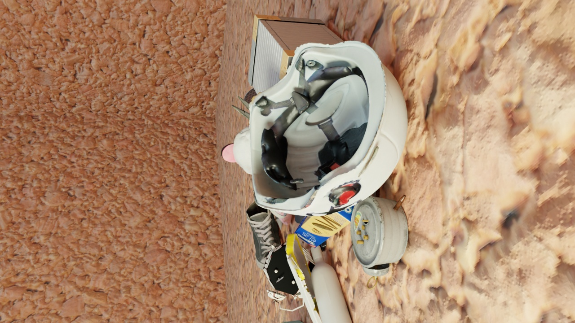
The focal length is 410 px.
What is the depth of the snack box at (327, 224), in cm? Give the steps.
Edges: (294, 232), (350, 220)
Real size across the line of sight ≈ 10.8 cm
Apparent size = √((350 - 294)² + (232 - 220)²) = 57 px
Depth = focal length × real size / apparent size = 410 × 10.8 / 57 = 77.7 cm
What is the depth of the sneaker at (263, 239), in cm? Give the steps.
Edges: (250, 205), (263, 268)
Real size across the line of sight ≈ 18.8 cm
Apparent size = √((263 - 250)² + (268 - 205)²) = 64 px
Depth = focal length × real size / apparent size = 410 × 18.8 / 64 = 120.4 cm
